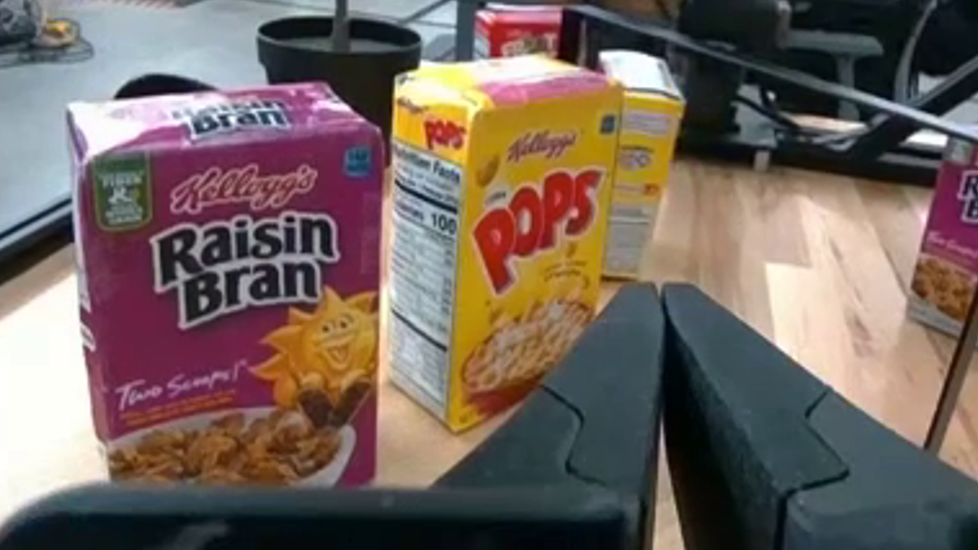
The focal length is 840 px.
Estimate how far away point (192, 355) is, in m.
0.226
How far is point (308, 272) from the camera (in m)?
0.237
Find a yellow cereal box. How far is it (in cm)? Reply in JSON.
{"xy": [501, 122], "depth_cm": 27.5}
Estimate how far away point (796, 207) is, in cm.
69.1
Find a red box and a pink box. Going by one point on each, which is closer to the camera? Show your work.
Red box: pixel (519, 29), depth ≈ 64.8 cm
Pink box: pixel (228, 179), depth ≈ 21.4 cm
Depths: 21.4 < 64.8
Closer: pink box
